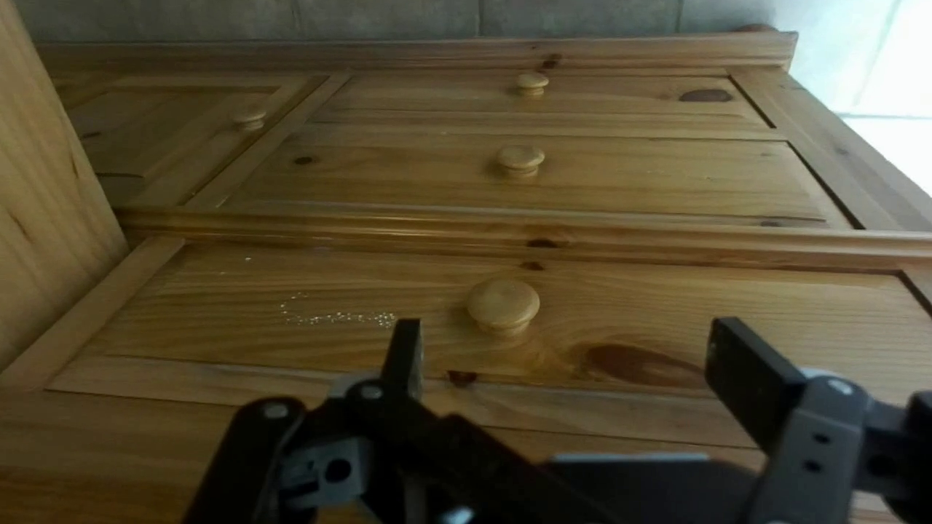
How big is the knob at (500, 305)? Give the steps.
Physical span ≈ 4.3 cm
Endpoints: (467, 297), (536, 314)
Apparent span = √((536 − 467)² + (314 − 297)²) = 71 px
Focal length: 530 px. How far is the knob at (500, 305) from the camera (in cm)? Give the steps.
Depth = focal length × physical span ÷ apparent span = 530 × 4.3 ÷ 71 = 32.1 cm
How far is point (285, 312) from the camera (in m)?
0.351
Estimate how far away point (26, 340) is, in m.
0.353
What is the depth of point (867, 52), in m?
0.824
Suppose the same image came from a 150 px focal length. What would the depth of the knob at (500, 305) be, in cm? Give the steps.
Depth = focal length × physical span ÷ apparent span = 150 × 4.3 ÷ 71 = 9.1 cm
